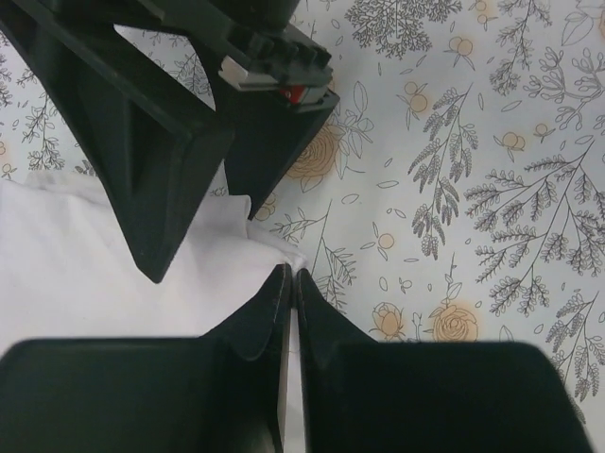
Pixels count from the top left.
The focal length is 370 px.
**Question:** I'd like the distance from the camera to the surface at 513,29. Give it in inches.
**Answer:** 9.2 inches.

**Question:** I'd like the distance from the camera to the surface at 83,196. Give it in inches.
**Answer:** 9.2 inches.

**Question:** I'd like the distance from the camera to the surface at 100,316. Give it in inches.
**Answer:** 8.7 inches.

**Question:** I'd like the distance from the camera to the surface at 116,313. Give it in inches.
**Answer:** 8.7 inches.

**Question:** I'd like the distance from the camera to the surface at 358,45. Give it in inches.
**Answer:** 9.3 inches.

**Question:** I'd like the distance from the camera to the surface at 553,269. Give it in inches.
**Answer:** 8.5 inches.

